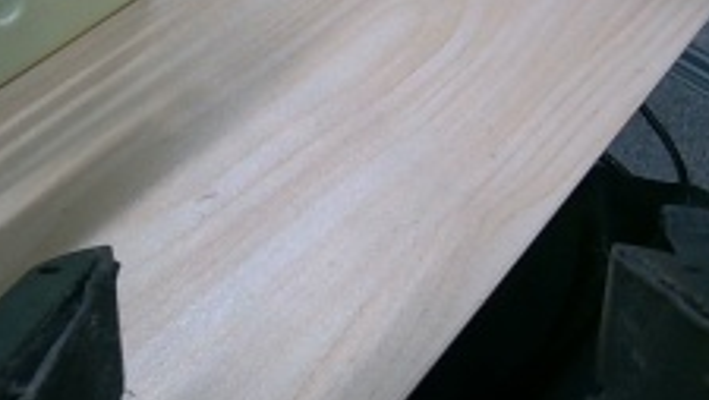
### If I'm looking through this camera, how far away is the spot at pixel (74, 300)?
Maybe 8.0 cm.

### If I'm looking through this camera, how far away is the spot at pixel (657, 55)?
Maybe 19.9 cm.

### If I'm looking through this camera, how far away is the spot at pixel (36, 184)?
Maybe 13.9 cm.

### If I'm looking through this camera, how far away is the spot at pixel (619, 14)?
Maybe 20.7 cm.

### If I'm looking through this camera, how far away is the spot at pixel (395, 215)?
Maybe 15.1 cm.

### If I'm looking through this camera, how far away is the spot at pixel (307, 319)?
Maybe 13.3 cm.

